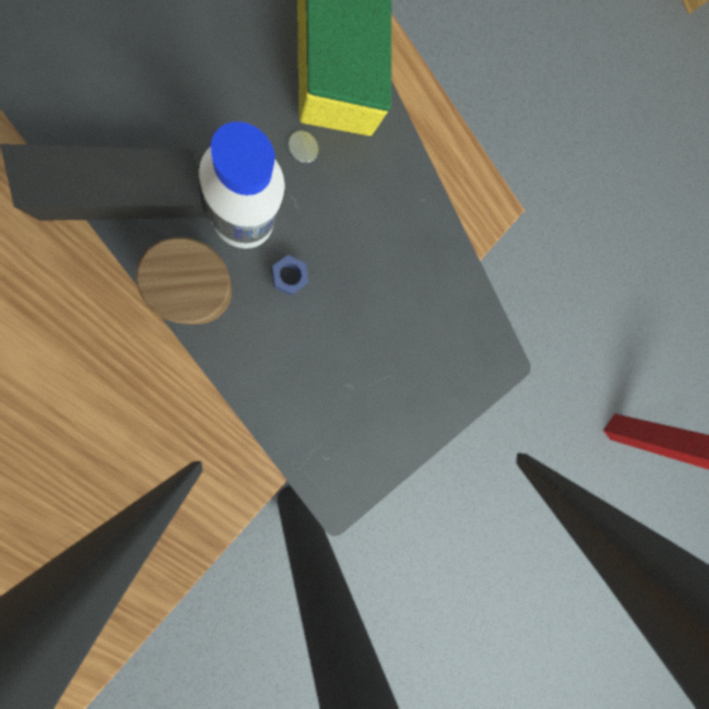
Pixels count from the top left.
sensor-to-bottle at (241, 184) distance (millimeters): 168
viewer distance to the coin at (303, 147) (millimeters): 270
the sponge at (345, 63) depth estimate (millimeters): 237
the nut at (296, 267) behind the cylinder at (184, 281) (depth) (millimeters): 61
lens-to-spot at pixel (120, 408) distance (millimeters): 246
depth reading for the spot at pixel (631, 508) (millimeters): 1376
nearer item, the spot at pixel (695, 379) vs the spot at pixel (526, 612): spot at pixel (526, 612)
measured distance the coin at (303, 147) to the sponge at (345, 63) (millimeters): 61
